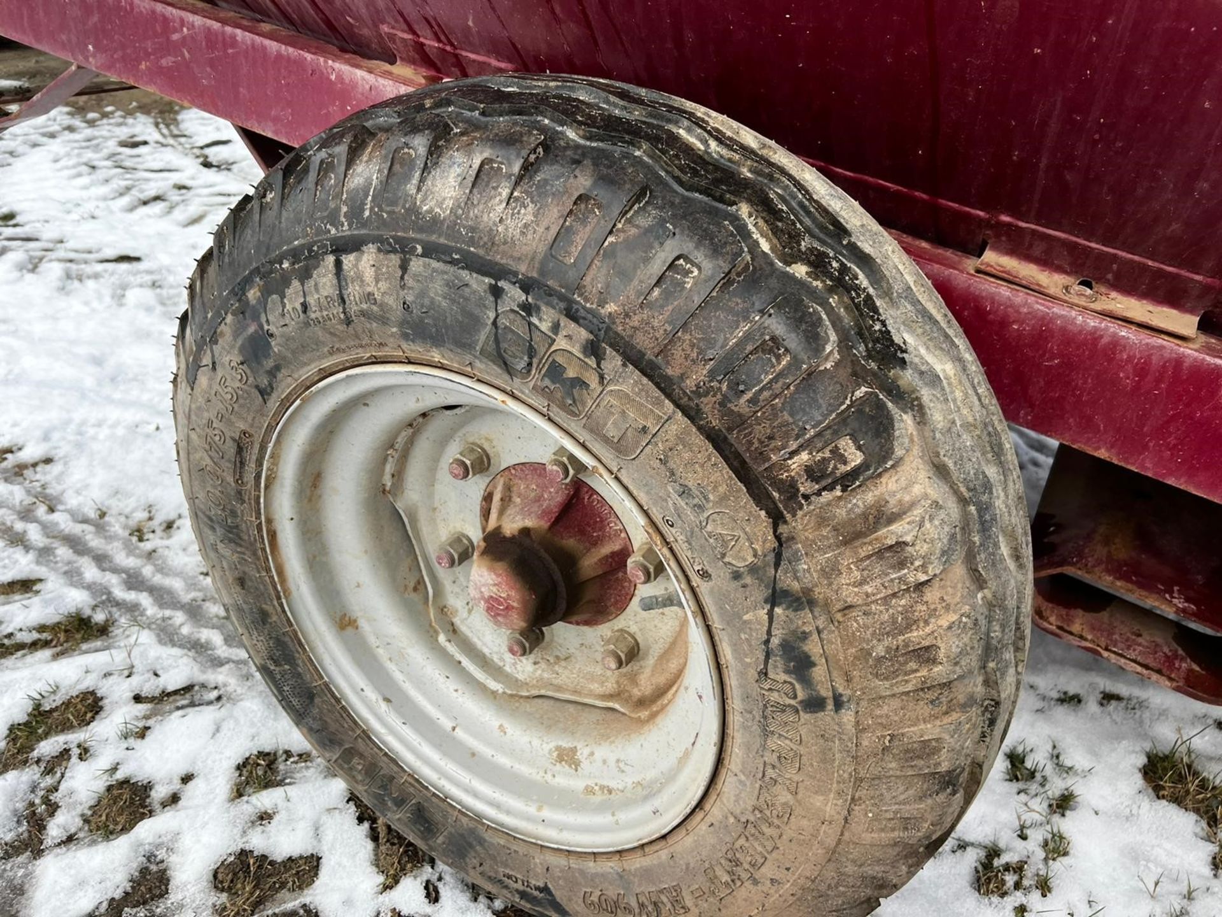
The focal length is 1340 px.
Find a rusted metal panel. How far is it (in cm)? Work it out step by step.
Pixel: (1099, 290)
Endpoints: (979, 260), (1199, 317)
Apparent size = √((1199 − 979)² + (317 − 260)²) = 227 px
Real size ≈ 23.0 cm
Distance = focal length × real size ÷ apparent size = 1340 × 23.0 ÷ 227 = 135.8 cm
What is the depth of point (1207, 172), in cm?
122.4
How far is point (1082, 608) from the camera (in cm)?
181.1
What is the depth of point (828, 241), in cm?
124.3
